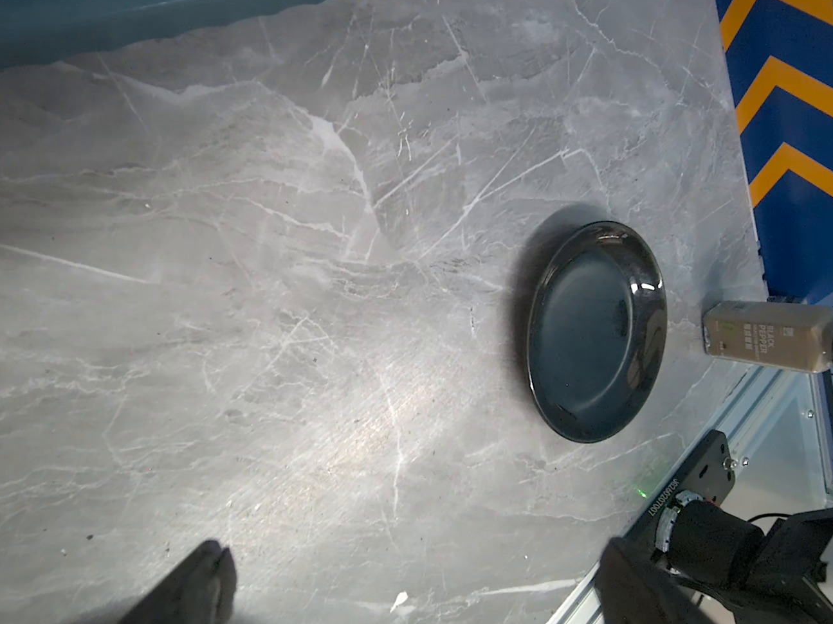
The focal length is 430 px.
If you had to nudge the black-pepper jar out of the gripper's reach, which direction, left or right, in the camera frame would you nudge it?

Right.

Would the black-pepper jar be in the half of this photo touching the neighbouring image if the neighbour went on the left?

No.

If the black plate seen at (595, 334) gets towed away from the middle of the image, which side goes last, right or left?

Left.

